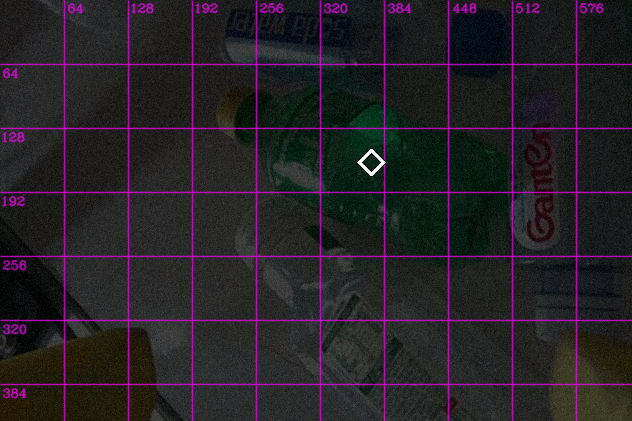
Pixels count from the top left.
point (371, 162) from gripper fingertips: 18 cm
